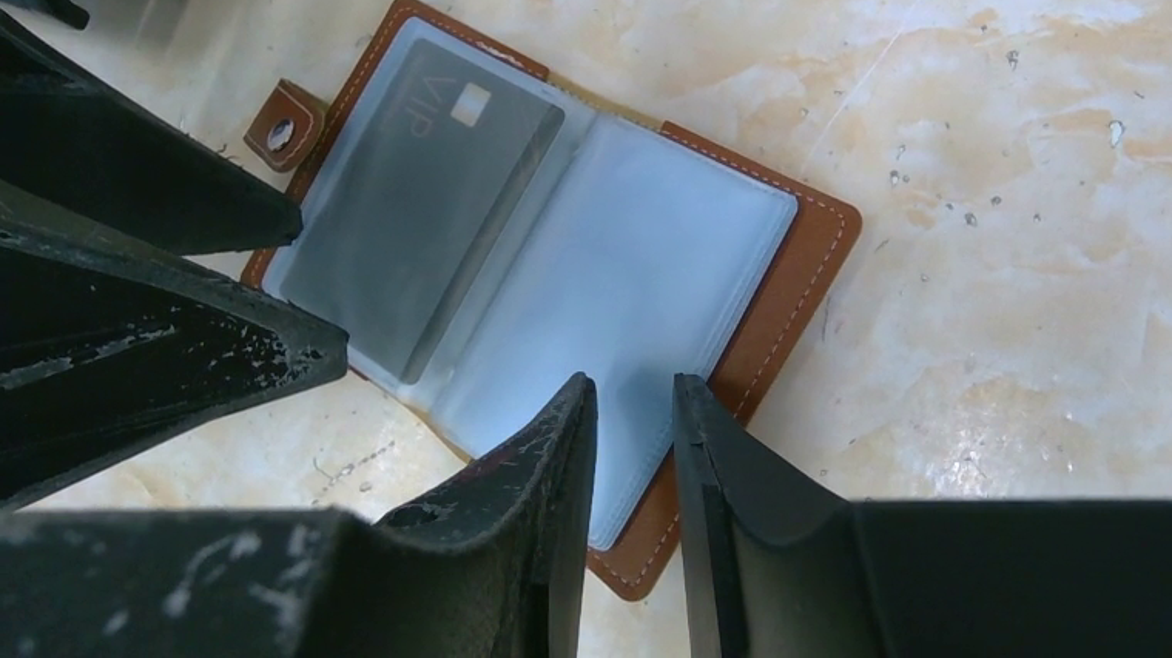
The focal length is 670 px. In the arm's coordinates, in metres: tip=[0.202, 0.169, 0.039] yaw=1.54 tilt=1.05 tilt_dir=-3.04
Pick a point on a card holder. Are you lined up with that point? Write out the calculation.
Card holder: pixel (787, 245)
Spot straight below the gripper: (648, 385)
Gap right in the picture ≈ 0.033 m
Gap up in the picture ≈ 0.032 m
Picture right, in the arm's axes = (cos(yaw), sin(yaw)) = (cos(1.54), sin(1.54)) = (0.031, 1.000)
Picture up, in the arm's axes = (-sin(yaw), cos(yaw)) = (-1.000, 0.031)
Move = gap right × picture right + gap up × picture up = 0.033 × (0.031, 1.000) + 0.032 × (-1.000, 0.031) = (-0.031, 0.034) m
New position = tip + move = (0.202, 0.169) + (-0.031, 0.034) = (0.171, 0.203) m
Length of the move = √((-0.031)² + 0.034²) = 0.046 m
Lined up (within 0.02 m)? 0.046 ≥ 0.02, so no
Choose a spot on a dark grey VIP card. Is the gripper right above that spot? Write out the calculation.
Dark grey VIP card: pixel (455, 137)
Spot straight below the gripper: (648, 385)
Gap right in the picture ≈ -0.056 m
Gap up in the picture ≈ 0.068 m
Picture right, in the arm's axes = (cos(yaw), sin(yaw)) = (cos(1.54), sin(1.54)) = (0.031, 1.000)
Picture up, in the arm's axes = (-sin(yaw), cos(yaw)) = (-1.000, 0.031)
Move = gap right × picture right + gap up × picture up = -0.056 × (0.031, 1.000) + 0.068 × (-1.000, 0.031) = (-0.070, -0.054) m
New position = tip + move = (0.202, 0.169) + (-0.070, -0.054) = (0.132, 0.115) m
Length of the move = √((-0.070)² + (-0.054)²) = 0.088 m
Lined up (within 0.02 m)? 0.088 ≥ 0.02, so no
